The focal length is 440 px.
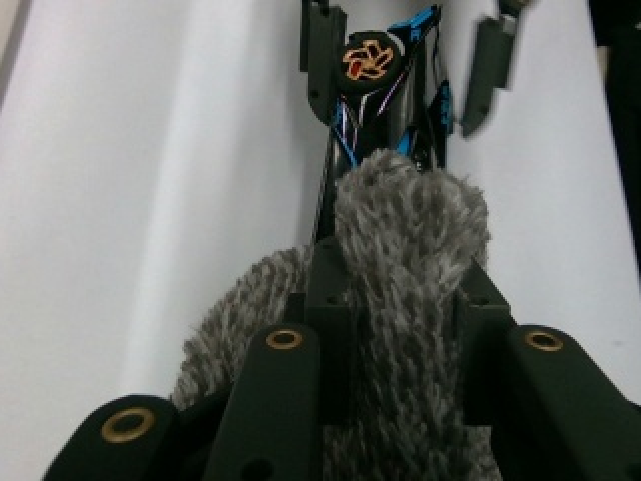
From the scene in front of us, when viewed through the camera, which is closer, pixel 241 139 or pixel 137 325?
pixel 137 325

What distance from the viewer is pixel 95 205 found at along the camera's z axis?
0.21 metres

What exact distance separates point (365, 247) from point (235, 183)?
134mm

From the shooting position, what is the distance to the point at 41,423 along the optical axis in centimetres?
18.2

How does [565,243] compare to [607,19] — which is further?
[607,19]

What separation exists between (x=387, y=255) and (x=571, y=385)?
0.04 m

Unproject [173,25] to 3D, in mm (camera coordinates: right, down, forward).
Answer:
(-77, -114, 234)

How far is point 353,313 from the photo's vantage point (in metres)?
0.08

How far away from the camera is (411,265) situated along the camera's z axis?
0.08 m

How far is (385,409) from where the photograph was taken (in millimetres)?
74

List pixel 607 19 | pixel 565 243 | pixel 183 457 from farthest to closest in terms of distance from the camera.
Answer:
pixel 607 19, pixel 565 243, pixel 183 457

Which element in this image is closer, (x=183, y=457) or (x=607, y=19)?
(x=183, y=457)

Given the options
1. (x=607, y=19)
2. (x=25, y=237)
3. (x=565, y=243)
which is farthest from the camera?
(x=607, y=19)

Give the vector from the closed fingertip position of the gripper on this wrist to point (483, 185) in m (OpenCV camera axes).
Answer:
(0.057, -0.033, 0.081)

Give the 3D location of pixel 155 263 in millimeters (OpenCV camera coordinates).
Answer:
(-73, 10, 197)

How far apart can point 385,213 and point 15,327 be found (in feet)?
0.61

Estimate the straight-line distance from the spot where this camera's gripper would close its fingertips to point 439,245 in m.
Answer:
0.03

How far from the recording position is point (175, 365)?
18.4 centimetres

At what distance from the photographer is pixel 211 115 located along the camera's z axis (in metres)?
0.22

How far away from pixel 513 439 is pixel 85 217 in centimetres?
20.2

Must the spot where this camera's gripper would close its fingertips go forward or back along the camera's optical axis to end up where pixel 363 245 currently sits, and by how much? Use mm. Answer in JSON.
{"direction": "back", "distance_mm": 30}

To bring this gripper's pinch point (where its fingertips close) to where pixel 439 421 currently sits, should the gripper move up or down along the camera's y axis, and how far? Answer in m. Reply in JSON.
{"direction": "down", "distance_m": 0.023}

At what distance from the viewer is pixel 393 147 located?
4.94 inches

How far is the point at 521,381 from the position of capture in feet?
0.21

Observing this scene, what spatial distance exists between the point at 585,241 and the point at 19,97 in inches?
11.11

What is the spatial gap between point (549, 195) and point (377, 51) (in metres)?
0.11

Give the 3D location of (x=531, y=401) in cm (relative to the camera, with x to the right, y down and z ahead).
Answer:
(3.0, 2.3, 5.9)
